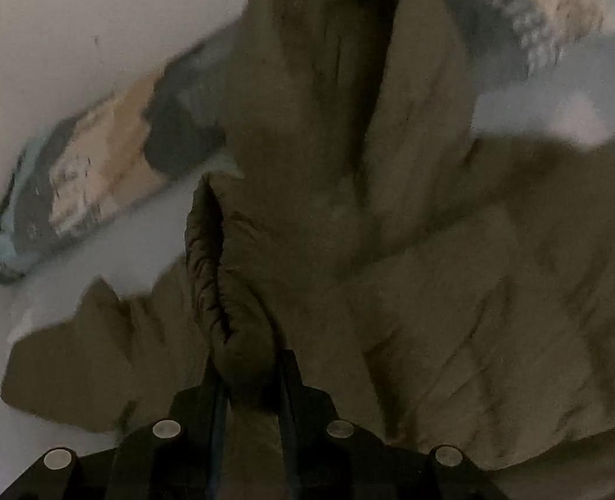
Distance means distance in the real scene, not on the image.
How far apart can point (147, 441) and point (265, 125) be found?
266 mm

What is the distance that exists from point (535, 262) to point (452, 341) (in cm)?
7.8

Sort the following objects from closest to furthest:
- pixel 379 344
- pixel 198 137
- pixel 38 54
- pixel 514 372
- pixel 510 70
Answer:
1. pixel 514 372
2. pixel 379 344
3. pixel 510 70
4. pixel 198 137
5. pixel 38 54

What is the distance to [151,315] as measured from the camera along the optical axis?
1.095 ft

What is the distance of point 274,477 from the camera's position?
0.630ft

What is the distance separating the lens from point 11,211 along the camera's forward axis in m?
0.621

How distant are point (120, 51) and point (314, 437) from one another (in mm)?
1031

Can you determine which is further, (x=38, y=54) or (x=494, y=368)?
(x=38, y=54)

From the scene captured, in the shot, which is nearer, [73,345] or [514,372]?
[514,372]

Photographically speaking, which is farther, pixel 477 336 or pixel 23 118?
pixel 23 118

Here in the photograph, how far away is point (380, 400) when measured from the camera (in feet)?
0.616

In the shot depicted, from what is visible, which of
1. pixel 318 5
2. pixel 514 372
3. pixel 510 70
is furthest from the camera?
pixel 510 70

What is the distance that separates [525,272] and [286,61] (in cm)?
24.2

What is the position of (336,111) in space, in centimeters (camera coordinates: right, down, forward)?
(3.0, -12.7, 31.1)

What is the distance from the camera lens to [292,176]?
290 millimetres

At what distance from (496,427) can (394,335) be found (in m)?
0.084

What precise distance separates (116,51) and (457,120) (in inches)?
36.16

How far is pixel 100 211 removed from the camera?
555 millimetres

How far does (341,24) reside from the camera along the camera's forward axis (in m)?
0.295

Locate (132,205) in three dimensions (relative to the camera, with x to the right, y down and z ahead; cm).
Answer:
(-29.6, -8.0, 55.4)

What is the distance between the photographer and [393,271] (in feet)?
0.770

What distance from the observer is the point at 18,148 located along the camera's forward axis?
2.606ft

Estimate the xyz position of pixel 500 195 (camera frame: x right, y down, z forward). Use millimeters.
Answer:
(146, -41, 237)
